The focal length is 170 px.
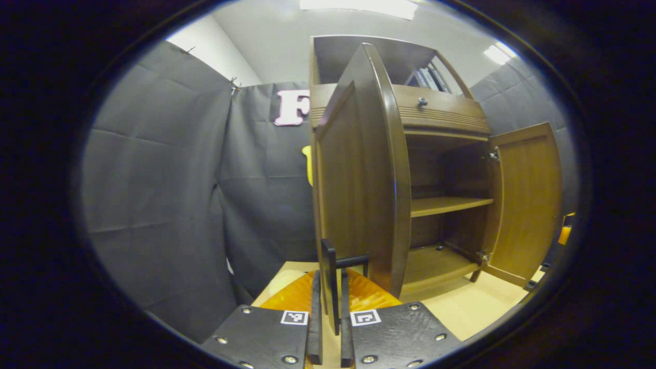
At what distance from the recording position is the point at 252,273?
88.0 centimetres

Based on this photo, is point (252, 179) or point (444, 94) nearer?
point (444, 94)

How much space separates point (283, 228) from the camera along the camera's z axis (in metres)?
0.96

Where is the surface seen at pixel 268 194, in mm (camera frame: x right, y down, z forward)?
(-354, 69, 953)

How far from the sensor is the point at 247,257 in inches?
35.08

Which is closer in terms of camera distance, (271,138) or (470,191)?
(470,191)

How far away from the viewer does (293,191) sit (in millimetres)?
983

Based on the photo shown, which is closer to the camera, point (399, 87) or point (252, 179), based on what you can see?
point (399, 87)

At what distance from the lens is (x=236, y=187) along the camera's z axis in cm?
91.2

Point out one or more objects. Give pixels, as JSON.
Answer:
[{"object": "dark handle", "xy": [331, 278]}]

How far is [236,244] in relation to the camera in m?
0.88

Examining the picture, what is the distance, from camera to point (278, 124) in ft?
3.36

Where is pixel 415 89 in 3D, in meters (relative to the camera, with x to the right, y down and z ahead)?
(0.261, -0.323, 0.374)

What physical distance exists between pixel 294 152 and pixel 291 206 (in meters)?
0.37

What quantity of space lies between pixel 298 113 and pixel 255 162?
1.614 feet

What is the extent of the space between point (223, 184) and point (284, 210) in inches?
16.98

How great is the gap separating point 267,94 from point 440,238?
1.50 meters

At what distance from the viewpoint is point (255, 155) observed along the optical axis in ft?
3.15
